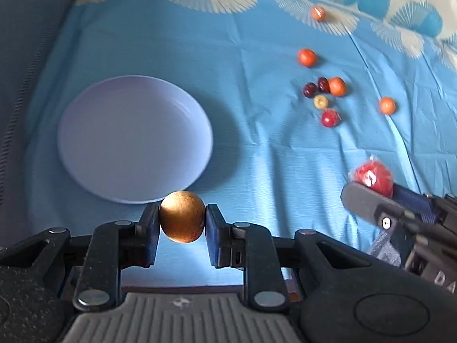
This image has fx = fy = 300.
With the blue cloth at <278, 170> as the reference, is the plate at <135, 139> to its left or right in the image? left
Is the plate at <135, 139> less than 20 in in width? yes
